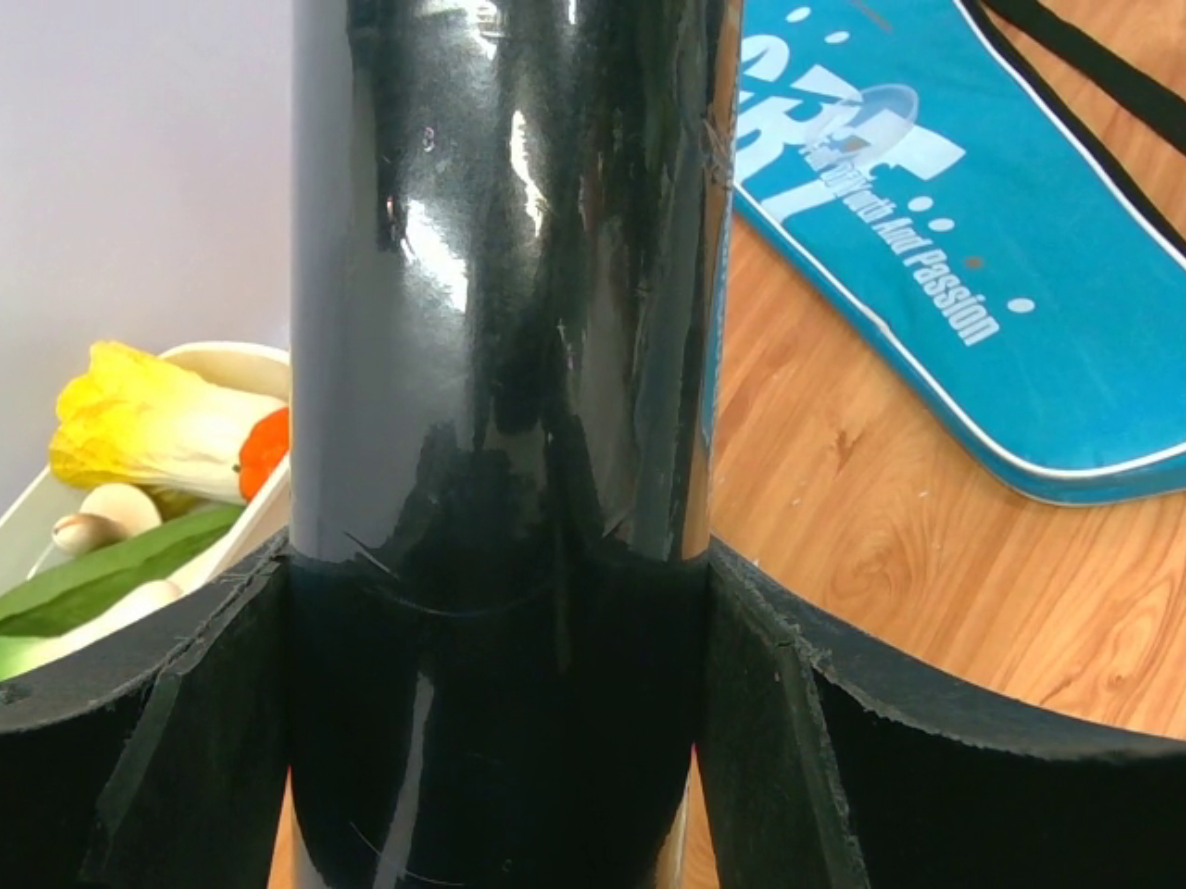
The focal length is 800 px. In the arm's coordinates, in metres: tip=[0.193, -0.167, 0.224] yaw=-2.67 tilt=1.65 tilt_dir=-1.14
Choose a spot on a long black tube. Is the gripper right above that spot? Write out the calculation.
Long black tube: pixel (516, 121)
Going straight down, the gripper lands at: (498, 546)
Offset right in the picture ≈ 0.042 m
Offset up in the picture ≈ 0.001 m
Picture right, in the arm's axes = (cos(yaw), sin(yaw)) = (cos(-2.67), sin(-2.67)) = (-0.891, -0.454)
Picture up, in the arm's axes = (-sin(yaw), cos(yaw)) = (0.454, -0.891)
Move = offset right × picture right + offset up × picture up = 0.042 × (-0.891, -0.454) + 0.001 × (0.454, -0.891) = (-0.037, -0.020) m
Target = tip + move = (0.193, -0.167) + (-0.037, -0.020) = (0.156, -0.187) m
Distance to move = √((-0.037)² + (-0.020)²) = 0.042 m
Lined up (within 0.02 m)? 0.042 ≥ 0.02, so no
